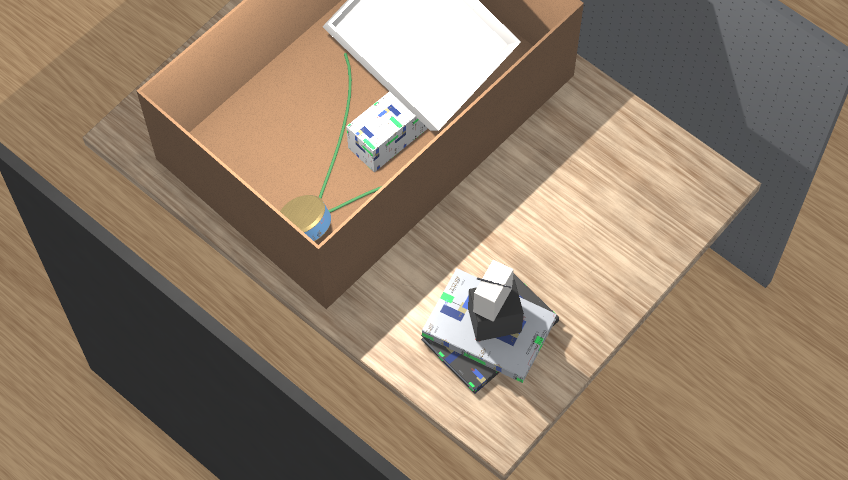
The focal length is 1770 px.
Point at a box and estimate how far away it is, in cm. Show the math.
Location: (383, 131)
Opposite edges: (354, 153), (408, 110)
Span in pixels = √((408 − 354)² + (153 − 110)²) = 69 px
True span ≈ 11.5 cm
Depth = focal length × true span / span in pixels = 1770 × 11.5 / 69 = 295.0 cm
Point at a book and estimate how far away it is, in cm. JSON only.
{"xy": [493, 351], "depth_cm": 275.6}
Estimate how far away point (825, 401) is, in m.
3.57
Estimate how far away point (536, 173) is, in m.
2.94
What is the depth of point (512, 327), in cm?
274.3
